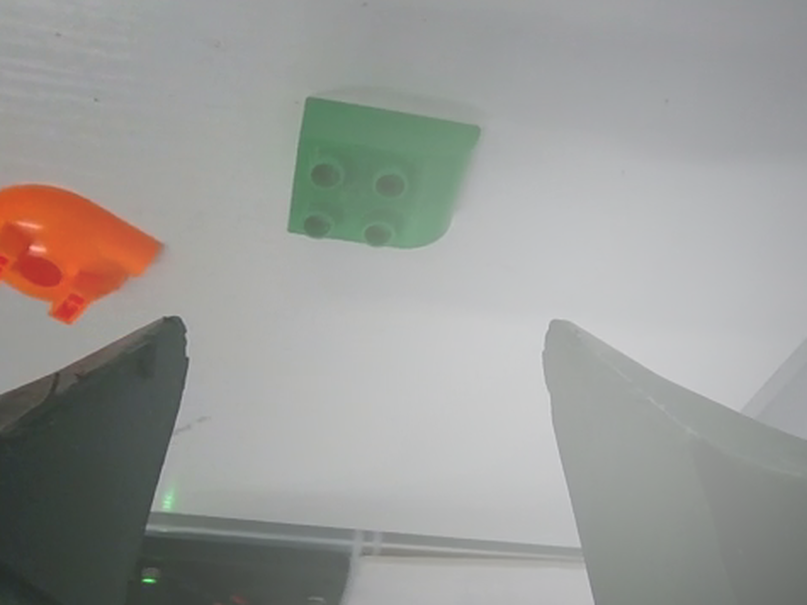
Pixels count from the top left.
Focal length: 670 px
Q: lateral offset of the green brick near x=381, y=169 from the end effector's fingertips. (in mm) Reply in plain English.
For the fingers to line up with the green brick near x=381, y=169, the hand should shift 4 millimetres right.

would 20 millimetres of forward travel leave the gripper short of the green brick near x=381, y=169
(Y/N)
Y

